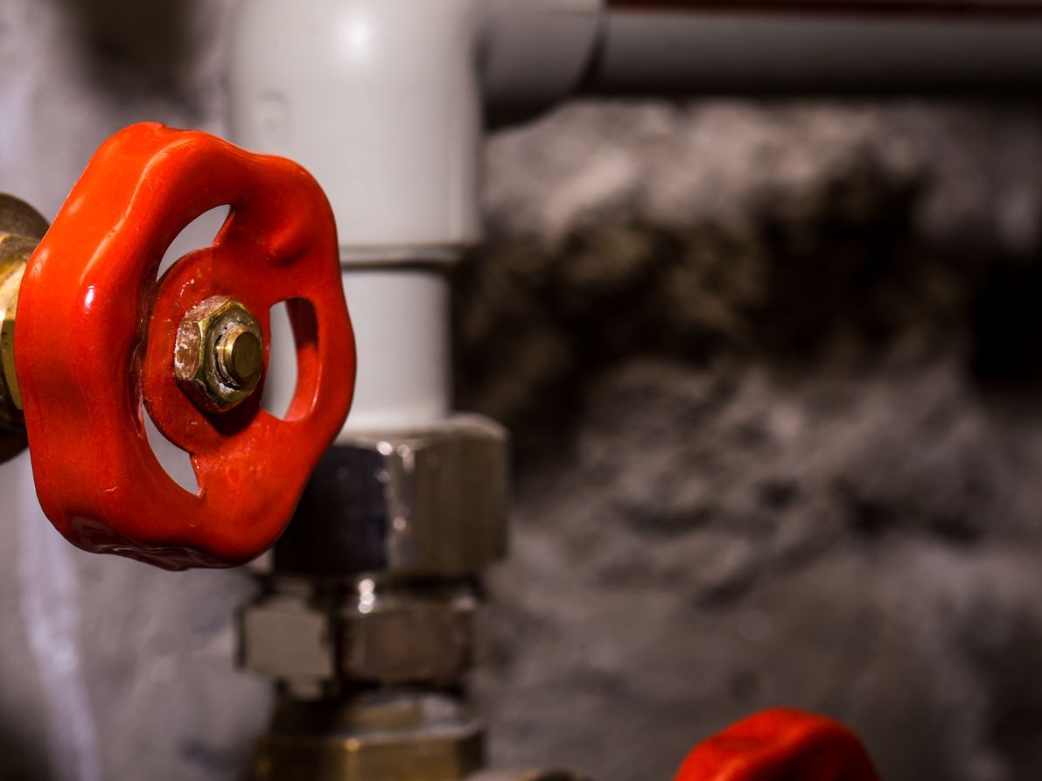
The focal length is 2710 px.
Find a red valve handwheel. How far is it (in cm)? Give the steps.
Pixel: (134, 338)
Endpoints: (157, 563), (198, 134)
Apparent span = √((198 − 157)² + (563 − 134)²) = 431 px
True span ≈ 5.1 cm
Distance = focal length × true span / apparent span = 2710 × 5.1 / 431 = 32.1 cm
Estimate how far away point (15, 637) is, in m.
0.474
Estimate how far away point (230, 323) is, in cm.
32.4
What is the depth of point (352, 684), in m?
0.424
